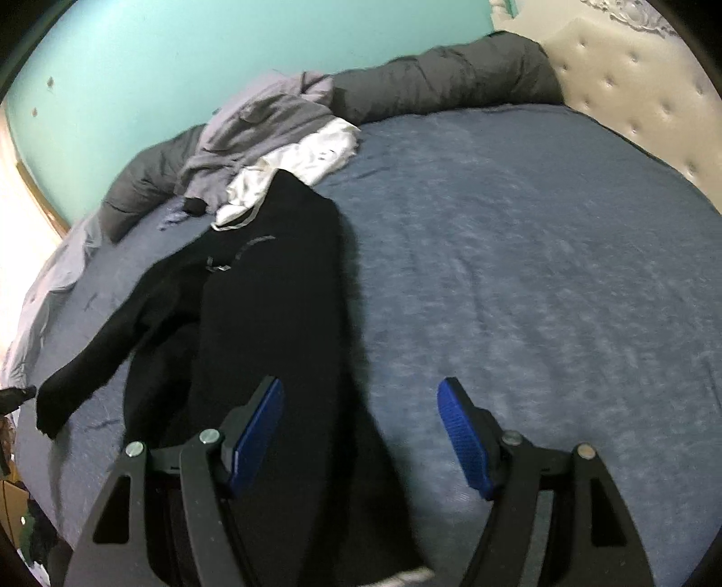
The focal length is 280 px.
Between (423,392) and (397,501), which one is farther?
(423,392)

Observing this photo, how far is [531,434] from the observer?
15.4 cm

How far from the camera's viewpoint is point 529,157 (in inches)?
14.60

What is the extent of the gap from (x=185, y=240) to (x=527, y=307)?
0.632 meters

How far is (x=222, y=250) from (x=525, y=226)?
1.412 feet

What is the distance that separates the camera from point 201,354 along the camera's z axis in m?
0.269

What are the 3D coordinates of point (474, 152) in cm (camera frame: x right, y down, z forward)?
(21.8, -29.8, 42.4)

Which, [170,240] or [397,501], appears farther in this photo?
[170,240]

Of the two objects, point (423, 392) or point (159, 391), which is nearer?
point (423, 392)

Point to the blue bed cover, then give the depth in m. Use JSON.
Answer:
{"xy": [519, 271], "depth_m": 0.246}

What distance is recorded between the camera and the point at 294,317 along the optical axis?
26.1 cm

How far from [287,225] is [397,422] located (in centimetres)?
28.4

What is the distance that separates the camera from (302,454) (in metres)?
0.186

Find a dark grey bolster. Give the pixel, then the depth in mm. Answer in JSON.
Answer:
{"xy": [451, 86], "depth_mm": 538}

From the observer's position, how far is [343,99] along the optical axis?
61.1cm

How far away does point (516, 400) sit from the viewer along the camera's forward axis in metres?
0.174

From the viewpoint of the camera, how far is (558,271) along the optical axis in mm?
229

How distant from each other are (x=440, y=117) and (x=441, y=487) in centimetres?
79.4

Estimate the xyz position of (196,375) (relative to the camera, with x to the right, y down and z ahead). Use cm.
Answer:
(-17.2, 6.7, 25.5)
